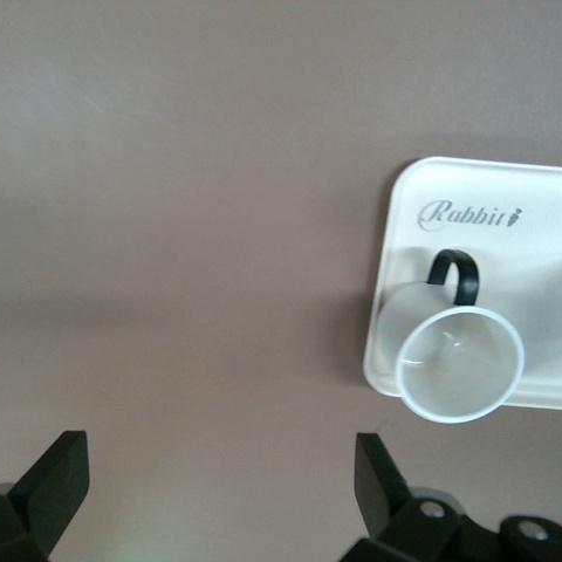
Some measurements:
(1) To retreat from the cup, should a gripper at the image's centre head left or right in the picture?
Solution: left
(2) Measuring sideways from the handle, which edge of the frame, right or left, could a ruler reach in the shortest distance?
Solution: right
